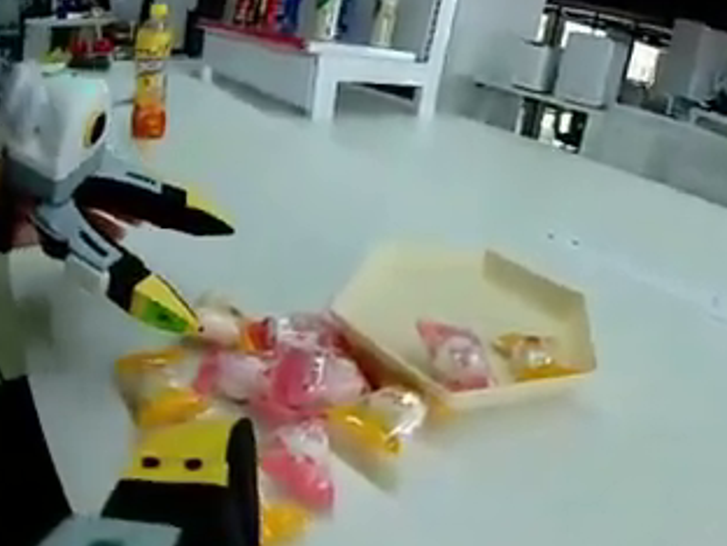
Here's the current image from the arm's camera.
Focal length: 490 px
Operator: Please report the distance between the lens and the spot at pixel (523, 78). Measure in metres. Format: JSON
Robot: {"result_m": 2.560}
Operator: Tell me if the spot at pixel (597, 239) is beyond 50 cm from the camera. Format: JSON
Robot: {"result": true}
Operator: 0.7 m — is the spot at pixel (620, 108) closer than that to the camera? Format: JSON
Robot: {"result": false}
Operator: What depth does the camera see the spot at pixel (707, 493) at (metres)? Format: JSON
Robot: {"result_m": 0.237}
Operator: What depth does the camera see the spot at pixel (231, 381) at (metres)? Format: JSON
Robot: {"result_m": 0.300}
